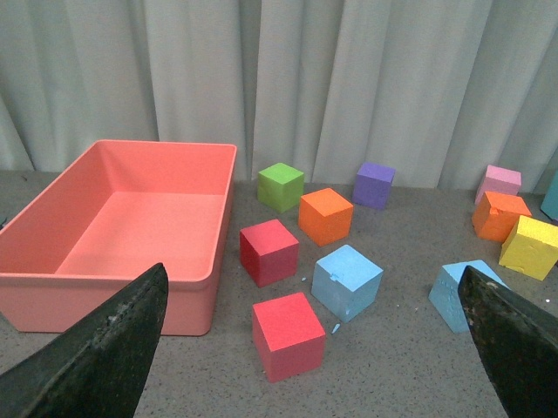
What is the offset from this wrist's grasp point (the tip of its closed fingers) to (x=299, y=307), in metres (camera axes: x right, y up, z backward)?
(0.012, -0.082, -0.271)

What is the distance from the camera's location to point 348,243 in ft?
1.88

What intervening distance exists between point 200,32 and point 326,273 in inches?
17.48

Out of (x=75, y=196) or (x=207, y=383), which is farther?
(x=75, y=196)

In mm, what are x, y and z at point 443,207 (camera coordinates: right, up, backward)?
(325, 13, -683)

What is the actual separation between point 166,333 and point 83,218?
27.0 centimetres

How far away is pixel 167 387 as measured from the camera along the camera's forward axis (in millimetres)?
353

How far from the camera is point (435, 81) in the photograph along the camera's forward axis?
23.92 inches

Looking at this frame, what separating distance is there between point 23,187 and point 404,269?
0.71 m

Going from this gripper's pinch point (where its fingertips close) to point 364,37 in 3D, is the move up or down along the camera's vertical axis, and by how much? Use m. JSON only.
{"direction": "up", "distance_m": 0.304}

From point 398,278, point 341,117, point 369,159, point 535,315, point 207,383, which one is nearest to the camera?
point 535,315

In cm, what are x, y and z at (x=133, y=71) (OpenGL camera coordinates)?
(-26.0, 25.7, -62.2)

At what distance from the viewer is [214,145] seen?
610 millimetres

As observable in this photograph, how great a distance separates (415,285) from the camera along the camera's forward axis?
497mm

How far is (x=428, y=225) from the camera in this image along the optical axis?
0.63m

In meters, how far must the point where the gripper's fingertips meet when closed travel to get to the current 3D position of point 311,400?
0.30

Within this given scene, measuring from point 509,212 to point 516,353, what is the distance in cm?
57.8

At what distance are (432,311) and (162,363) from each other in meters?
0.34

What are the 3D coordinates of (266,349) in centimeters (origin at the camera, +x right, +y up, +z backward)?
(-1.2, -13.6, -34.8)

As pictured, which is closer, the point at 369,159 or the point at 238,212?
the point at 238,212

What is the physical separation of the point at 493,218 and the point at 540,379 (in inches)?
23.04

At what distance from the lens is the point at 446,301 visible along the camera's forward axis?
0.44 m

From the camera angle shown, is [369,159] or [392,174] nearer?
[392,174]

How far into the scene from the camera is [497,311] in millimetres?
83

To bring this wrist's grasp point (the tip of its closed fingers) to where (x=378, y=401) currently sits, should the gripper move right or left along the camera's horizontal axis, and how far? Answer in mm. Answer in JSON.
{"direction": "right", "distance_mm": 93}

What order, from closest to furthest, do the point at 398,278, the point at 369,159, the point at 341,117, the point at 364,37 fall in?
the point at 398,278 < the point at 364,37 < the point at 341,117 < the point at 369,159

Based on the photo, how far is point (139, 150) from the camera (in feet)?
2.01
